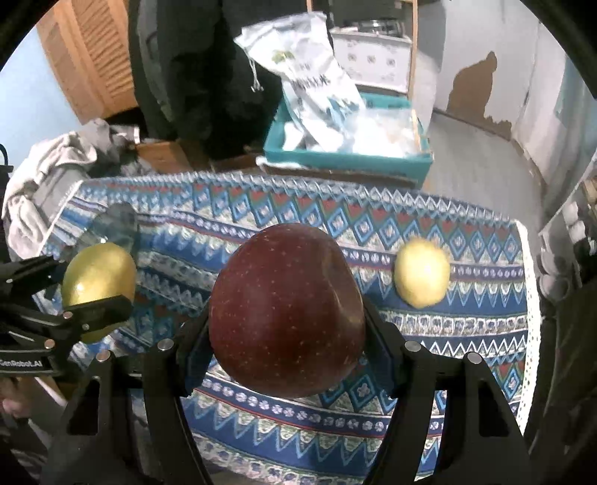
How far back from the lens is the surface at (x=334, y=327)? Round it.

3 inches

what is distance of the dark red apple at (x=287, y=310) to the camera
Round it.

3 inches

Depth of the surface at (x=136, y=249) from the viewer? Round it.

13 inches

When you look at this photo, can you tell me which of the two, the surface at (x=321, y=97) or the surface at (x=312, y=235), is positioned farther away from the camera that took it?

the surface at (x=321, y=97)

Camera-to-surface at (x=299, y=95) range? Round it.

17 inches

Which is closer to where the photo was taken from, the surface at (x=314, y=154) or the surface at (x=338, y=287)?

the surface at (x=338, y=287)

